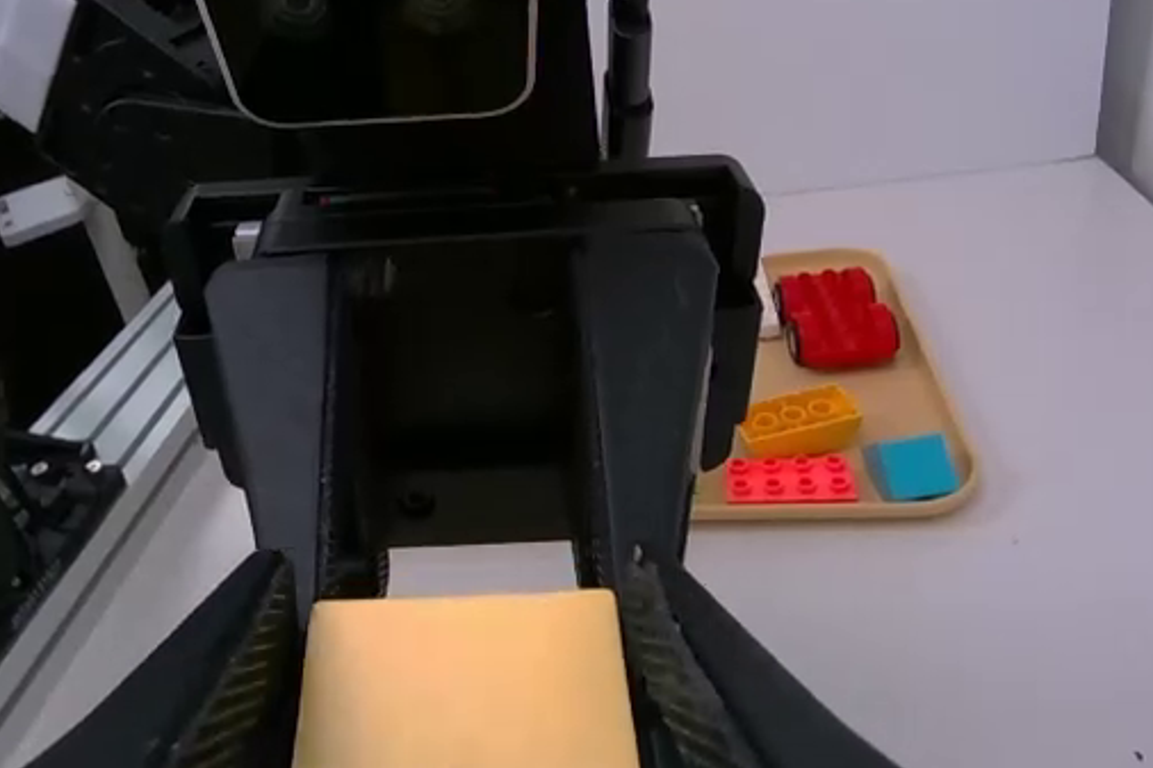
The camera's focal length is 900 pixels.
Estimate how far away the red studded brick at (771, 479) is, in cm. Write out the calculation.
Actual span ≈ 6.3 cm
Endpoints: (725, 479), (853, 479)
Apparent span = 853 − 725 = 128 px
Distance from the camera = focal length × actual span ÷ apparent span = 900 × 6.3 ÷ 128 = 44.3 cm
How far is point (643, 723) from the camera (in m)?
0.084
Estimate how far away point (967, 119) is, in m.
0.718
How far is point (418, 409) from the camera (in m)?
0.154
